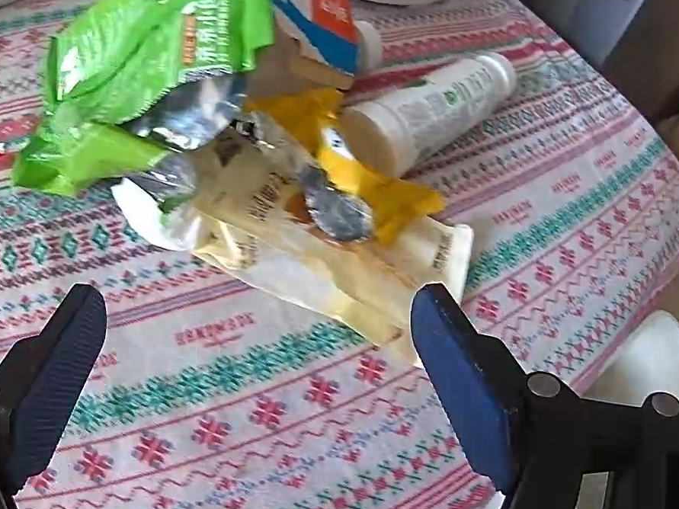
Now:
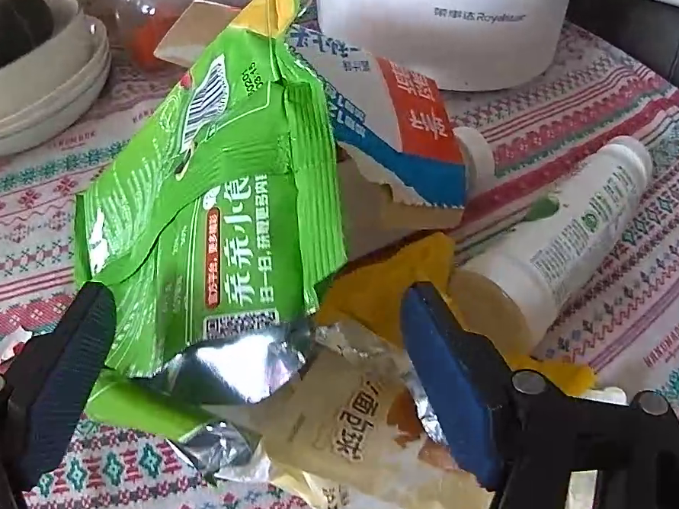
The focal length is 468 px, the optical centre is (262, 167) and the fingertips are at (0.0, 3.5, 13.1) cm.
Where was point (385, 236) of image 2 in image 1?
[291, 79]
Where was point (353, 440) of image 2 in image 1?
[260, 212]
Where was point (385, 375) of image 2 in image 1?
[286, 167]
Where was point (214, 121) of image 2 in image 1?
out of view
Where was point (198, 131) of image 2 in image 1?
out of view
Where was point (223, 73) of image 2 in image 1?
out of view
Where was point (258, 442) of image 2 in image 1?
[192, 199]
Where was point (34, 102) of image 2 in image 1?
out of view
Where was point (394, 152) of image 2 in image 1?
[305, 20]
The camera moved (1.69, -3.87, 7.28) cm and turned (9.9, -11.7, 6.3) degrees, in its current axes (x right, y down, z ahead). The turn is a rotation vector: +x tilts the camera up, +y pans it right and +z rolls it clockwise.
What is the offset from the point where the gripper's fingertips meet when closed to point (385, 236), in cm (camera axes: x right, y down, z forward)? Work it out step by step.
Match in image 1: (291, 79)
Lens distortion: small
Corrected for the turn = (291, 79) rotated by (-9.9, 11.7, -6.3) degrees = (382, 151)
Shift in y = 151 − 236 = -85 px
Pixels from centre = 151 − 167 = -16 px
Depth = (focal length × move down − pixels from centre × move ahead) / shift = (468 × (-3.87) − (-16) × 7.28) / (-85) = (-1811.16 − (-116.48)) / (-85) = -1694.68 / (-85) = 19.9 cm
Right of the camera ≈ 5.4 cm
Down from the camera ≈ 3.1 cm
From the fingertips = (right, down, depth) − fingertips = (5.4, 3.1, 19.9) − (0.0, 3.5, 13.1) = (5.4, -0.4, 6.8) cm
Would closing now pinch that exact spot? no
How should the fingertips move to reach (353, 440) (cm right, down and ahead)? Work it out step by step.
Match in image 1: (260, 212)
Lens distortion: too large to triangulate
Depth by eye ≈ 14.4 cm
Right of the camera ≈ 3.3 cm
Down from the camera ≈ 9.7 cm
From the fingertips = (right, down, depth) − fingertips = (3.3, 9.7, 14.4) − (0.0, 3.5, 13.1) = (3.3, 6.2, 1.3) cm
Would closing now pinch that exact spot? no
